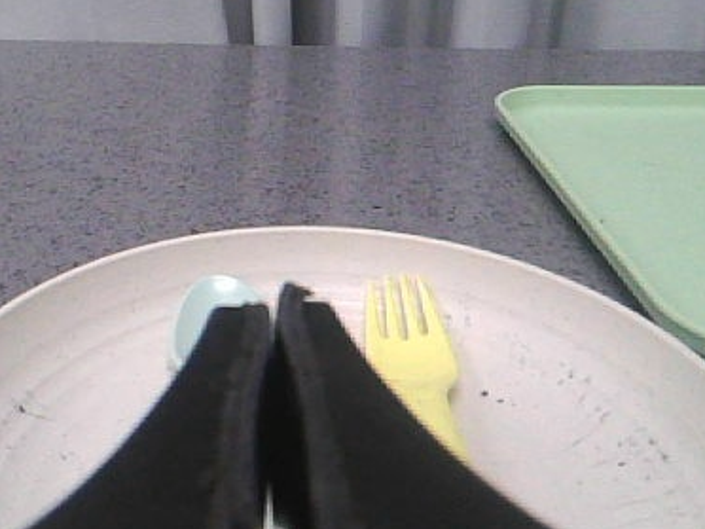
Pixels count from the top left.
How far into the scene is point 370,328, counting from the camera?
29.3 centimeters or so.

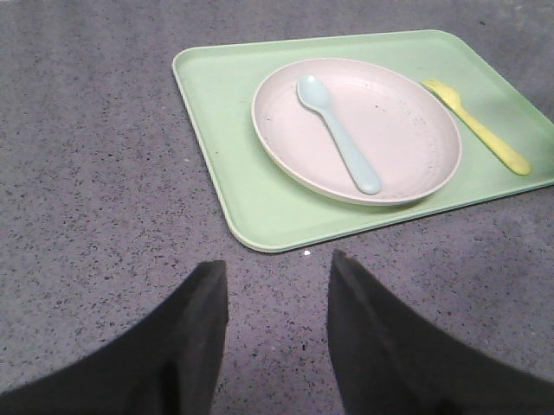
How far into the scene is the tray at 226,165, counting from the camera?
37.3 centimeters or so.

